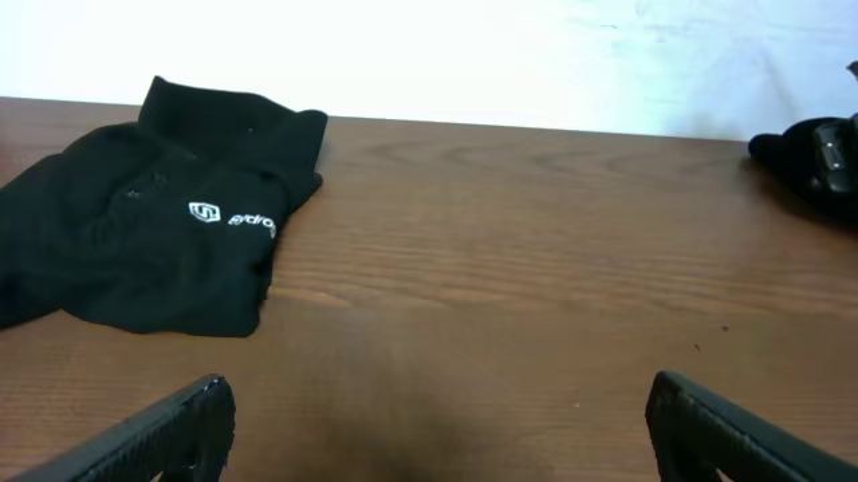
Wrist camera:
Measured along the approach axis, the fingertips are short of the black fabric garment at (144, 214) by 9.0 in.
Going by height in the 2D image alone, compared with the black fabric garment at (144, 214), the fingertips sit lower.
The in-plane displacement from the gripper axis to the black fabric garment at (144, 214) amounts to 8.5 in left and 2.1 in down.
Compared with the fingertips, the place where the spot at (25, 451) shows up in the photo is lower.
